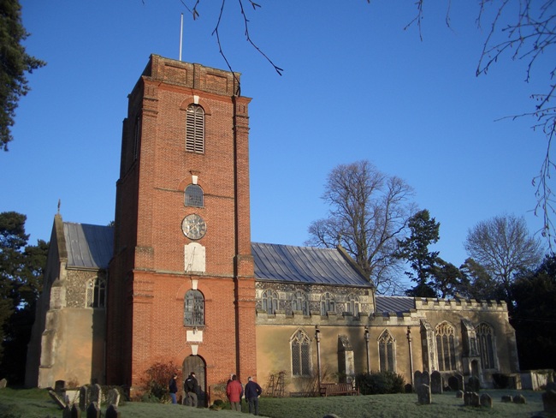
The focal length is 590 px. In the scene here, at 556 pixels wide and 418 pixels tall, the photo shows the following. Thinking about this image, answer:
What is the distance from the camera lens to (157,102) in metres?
28.4

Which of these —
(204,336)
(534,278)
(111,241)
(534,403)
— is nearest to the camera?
(534,403)

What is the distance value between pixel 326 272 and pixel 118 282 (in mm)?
13400

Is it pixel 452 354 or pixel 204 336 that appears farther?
pixel 452 354

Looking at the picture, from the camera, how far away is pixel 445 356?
3456cm

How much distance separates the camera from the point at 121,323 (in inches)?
1099

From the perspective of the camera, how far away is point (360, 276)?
3722 cm

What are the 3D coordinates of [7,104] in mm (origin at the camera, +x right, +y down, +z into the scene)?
(-8977, -3474, 19453)

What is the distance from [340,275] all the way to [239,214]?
10651 millimetres

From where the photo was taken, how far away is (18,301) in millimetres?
44250

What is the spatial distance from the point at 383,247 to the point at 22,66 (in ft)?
104

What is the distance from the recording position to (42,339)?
1072 inches

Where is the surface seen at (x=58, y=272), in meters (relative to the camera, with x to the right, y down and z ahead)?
(-11.02, 3.20, 29.47)

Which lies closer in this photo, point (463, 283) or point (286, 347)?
point (286, 347)

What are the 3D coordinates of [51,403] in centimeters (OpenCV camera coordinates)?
(-762, 653, 1977)

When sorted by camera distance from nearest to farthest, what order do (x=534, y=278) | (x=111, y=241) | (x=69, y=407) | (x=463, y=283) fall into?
1. (x=69, y=407)
2. (x=111, y=241)
3. (x=534, y=278)
4. (x=463, y=283)

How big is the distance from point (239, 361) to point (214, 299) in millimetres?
3017

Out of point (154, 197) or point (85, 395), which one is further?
point (154, 197)

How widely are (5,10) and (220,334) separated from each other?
15.7 metres

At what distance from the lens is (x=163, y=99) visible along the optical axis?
94.2ft

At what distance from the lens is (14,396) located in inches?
914

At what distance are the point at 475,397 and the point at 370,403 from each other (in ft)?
11.7

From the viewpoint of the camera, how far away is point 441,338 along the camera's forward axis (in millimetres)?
34781
